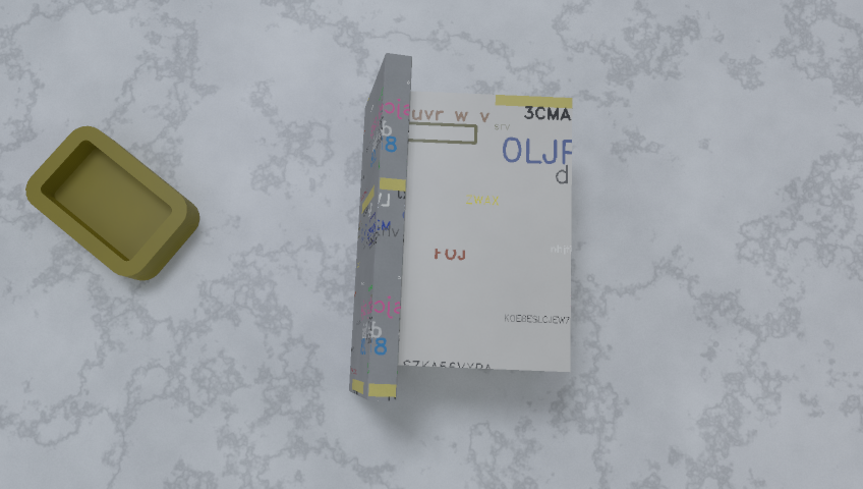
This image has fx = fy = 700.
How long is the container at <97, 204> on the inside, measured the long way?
about 6.6 cm
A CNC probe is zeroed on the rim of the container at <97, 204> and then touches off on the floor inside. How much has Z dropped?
about 1.5 cm
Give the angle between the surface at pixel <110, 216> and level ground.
about 0 degrees
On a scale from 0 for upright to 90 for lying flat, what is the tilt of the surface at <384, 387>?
about 78 degrees
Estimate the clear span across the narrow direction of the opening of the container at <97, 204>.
about 3.8 cm
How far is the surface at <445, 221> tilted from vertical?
about 90 degrees
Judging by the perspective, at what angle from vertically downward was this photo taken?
about 9 degrees
